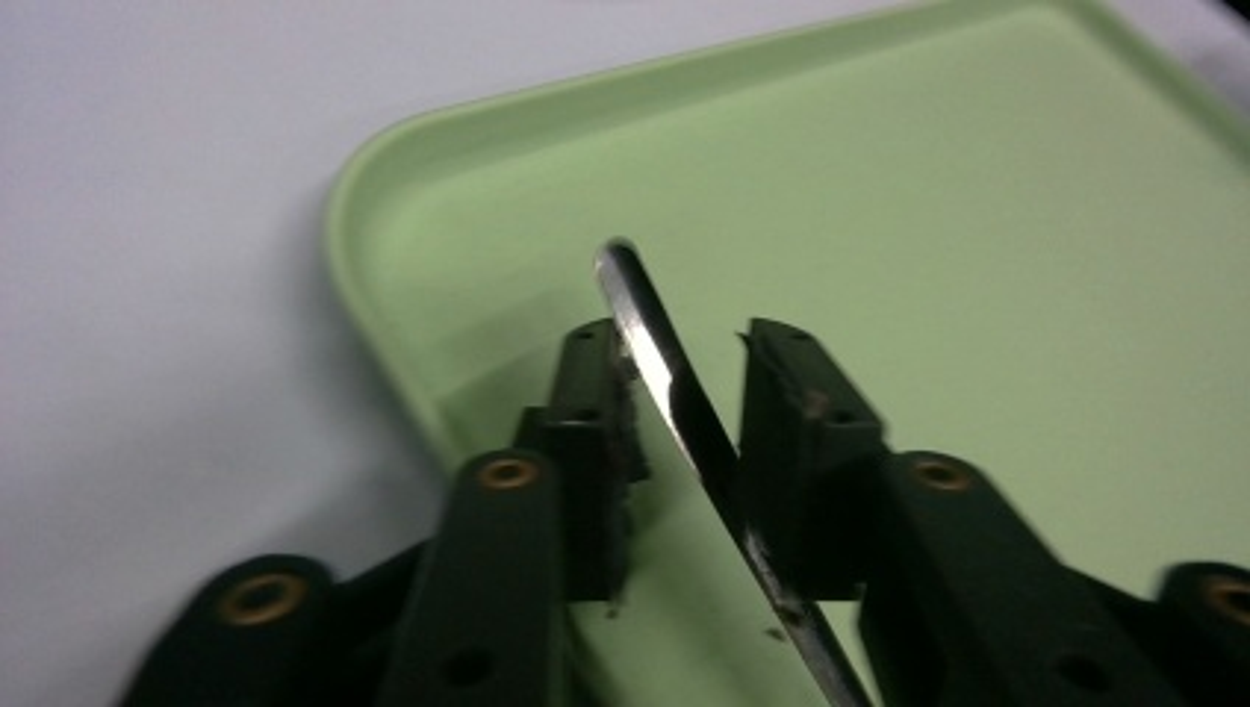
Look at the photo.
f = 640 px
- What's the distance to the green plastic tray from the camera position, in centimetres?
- 20.8 centimeters
